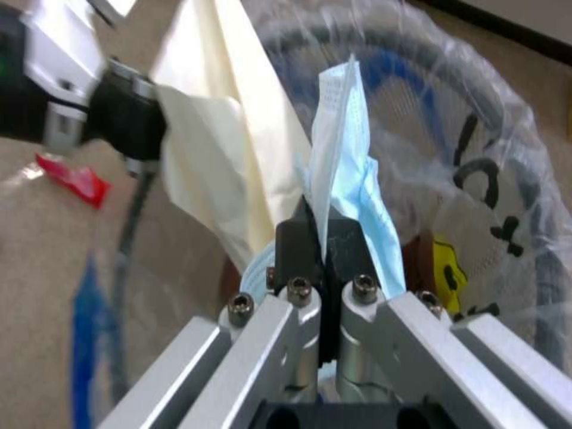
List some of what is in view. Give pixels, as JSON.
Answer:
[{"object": "yellow packet", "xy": [448, 274]}, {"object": "pale blue mask", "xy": [351, 179]}, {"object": "red wrapper", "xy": [75, 180]}]

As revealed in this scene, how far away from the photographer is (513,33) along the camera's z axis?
122.6 centimetres

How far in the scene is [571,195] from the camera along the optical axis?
2.567 feet

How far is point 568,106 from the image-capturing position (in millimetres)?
1010

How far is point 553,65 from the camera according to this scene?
1.157 meters

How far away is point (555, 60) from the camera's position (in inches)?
46.32

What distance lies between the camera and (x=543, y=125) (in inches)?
37.23
